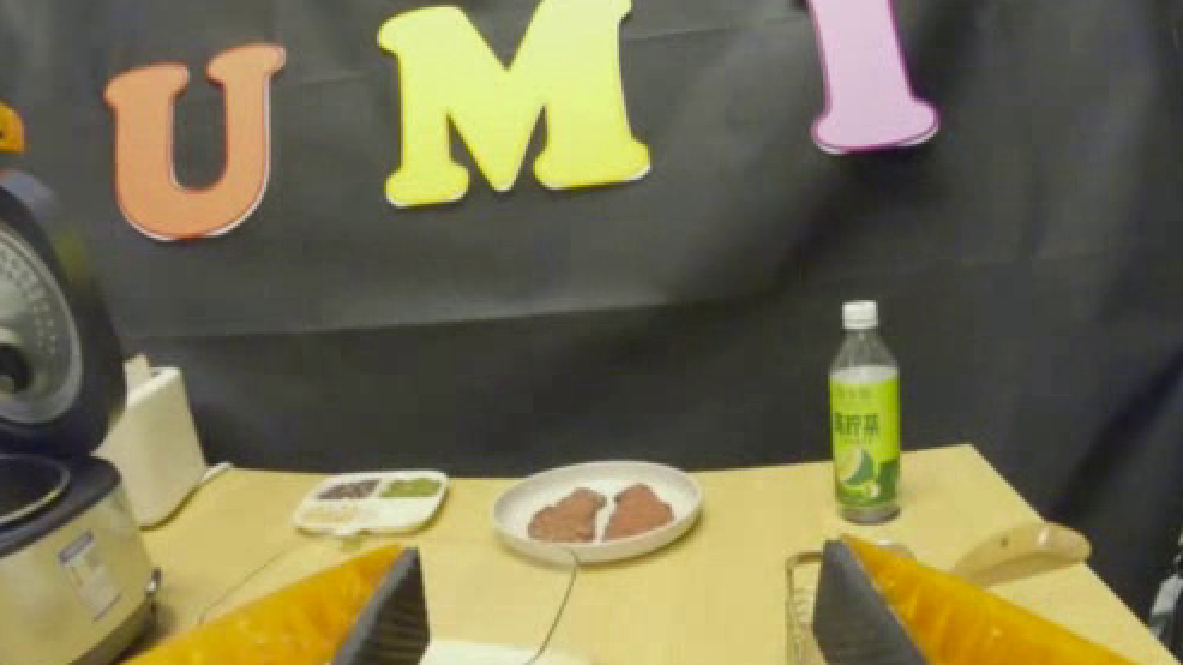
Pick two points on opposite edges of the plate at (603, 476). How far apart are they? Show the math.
True size ≈ 19.5 cm
Edge pixels: (495, 518), (699, 506)
Size in the image = √((699 - 495)² + (518 - 506)²) = 204 px
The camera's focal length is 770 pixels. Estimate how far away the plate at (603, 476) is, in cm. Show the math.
Depth = focal length · true size / size in the image = 770 · 19.5 / 204 = 73.6 cm
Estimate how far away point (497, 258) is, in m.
0.98
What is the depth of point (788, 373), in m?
0.93
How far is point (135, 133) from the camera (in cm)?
95.0
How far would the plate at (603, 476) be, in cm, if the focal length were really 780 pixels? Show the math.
Depth = focal length · true size / size in the image = 780 · 19.5 / 204 = 74.6 cm
